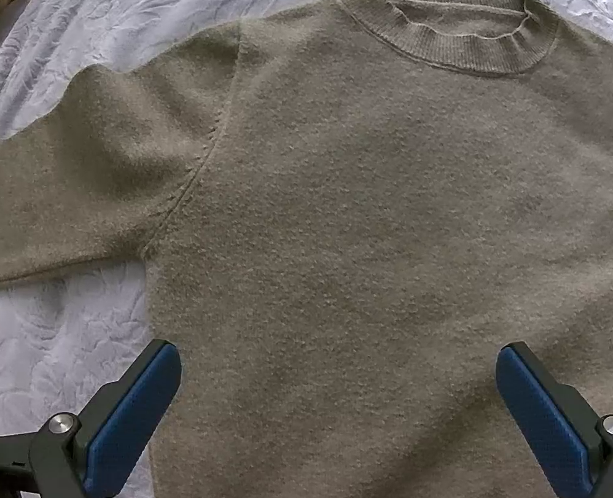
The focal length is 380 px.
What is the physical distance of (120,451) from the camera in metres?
0.075

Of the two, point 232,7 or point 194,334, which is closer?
point 194,334

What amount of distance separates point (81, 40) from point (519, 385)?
1.313ft

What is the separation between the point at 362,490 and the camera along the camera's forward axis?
0.171 metres

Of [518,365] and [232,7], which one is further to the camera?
[232,7]

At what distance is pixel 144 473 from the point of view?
0.200m

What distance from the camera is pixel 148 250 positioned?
21.5cm

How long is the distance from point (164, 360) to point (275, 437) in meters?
0.109

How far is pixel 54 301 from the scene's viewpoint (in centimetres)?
23.1

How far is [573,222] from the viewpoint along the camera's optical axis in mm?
199

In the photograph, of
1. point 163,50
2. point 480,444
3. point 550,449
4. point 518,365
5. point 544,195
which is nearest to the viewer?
point 550,449

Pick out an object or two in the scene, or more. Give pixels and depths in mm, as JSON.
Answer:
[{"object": "taupe knit sweater", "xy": [394, 196], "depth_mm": 212}]

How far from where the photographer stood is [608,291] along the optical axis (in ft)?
0.606

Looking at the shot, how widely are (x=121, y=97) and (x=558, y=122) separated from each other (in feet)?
1.020

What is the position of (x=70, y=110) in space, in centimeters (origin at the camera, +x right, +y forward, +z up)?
(-17.8, 22.8, 10.0)

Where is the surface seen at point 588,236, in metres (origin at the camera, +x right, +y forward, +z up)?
(0.182, 0.196, 0.006)

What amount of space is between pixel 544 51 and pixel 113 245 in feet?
1.116

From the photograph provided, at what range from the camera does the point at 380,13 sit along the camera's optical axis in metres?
0.230
